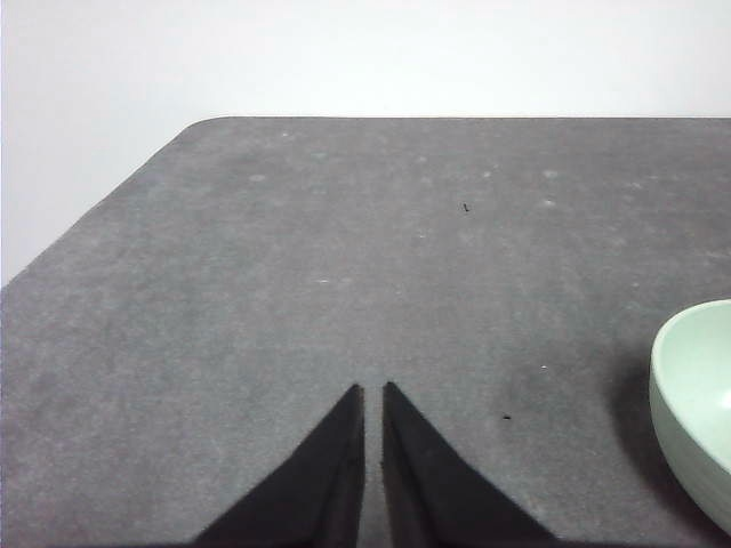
**Question:** Where does the bowl at (x=691, y=348) sit laterally compared with the fingertips? (Unit: m) Use a full sentence.
**Answer:** To be in line with the bowl at (x=691, y=348), the fingertips should slide 0.152 m right.

**Question:** Along the approach direction, how far is the bowl at (x=691, y=348) past the fingertips? (Unit: m) Use a full sentence.
**Answer:** Along the tool axis, the bowl at (x=691, y=348) sits beyond the tool tip by 0.118 m.

